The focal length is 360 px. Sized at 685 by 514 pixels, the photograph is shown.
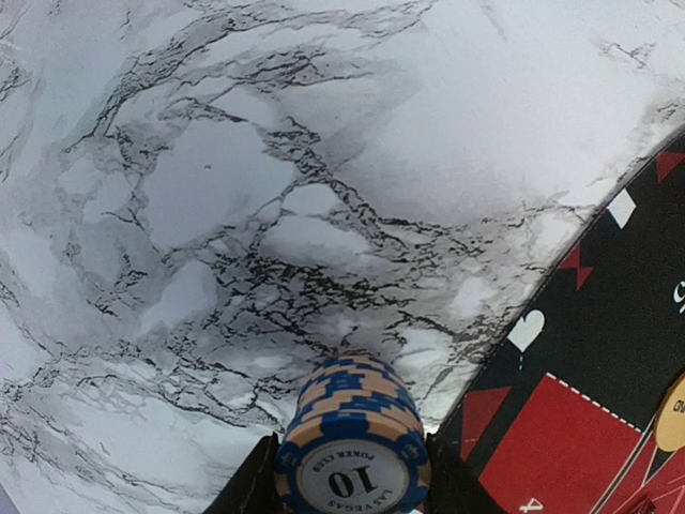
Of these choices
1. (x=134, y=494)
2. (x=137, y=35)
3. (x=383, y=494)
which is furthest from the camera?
(x=134, y=494)

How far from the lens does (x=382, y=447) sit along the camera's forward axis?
0.250 ft

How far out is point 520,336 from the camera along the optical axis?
0.115m

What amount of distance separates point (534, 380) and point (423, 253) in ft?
0.212

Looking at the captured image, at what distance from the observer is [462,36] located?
0.102 m

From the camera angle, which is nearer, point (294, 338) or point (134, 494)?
point (294, 338)

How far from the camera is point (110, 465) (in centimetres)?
13.9

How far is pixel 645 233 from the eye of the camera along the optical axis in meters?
0.107

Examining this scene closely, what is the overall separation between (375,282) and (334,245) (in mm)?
18

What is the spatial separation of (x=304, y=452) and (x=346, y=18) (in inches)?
5.14

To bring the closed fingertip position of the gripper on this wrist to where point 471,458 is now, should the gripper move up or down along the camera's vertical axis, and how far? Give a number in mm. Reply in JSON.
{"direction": "down", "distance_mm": 24}

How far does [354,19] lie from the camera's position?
10.3 centimetres

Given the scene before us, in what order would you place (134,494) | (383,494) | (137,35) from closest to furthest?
(383,494), (137,35), (134,494)

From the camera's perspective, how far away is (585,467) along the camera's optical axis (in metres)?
0.123

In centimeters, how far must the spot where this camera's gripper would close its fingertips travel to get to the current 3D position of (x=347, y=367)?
2.7

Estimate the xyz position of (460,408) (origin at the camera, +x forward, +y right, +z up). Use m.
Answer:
(0.121, 0.041, -0.053)

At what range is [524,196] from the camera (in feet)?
0.361

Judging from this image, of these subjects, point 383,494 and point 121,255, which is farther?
point 121,255

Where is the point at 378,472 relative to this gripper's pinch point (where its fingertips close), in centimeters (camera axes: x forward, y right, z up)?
(-1.6, 0.6, 0.3)

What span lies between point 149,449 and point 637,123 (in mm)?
250

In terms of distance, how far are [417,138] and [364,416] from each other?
0.083 meters

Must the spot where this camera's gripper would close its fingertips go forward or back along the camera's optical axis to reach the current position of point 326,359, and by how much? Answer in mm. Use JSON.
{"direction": "forward", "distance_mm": 29}

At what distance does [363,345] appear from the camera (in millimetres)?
121

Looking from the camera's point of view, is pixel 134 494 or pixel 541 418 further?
pixel 134 494

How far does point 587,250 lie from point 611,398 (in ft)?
0.221

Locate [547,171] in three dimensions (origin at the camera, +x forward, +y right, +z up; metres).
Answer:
(0.108, 0.068, 0.031)

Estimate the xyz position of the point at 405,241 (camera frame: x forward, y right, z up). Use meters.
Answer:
(0.114, 0.018, 0.007)
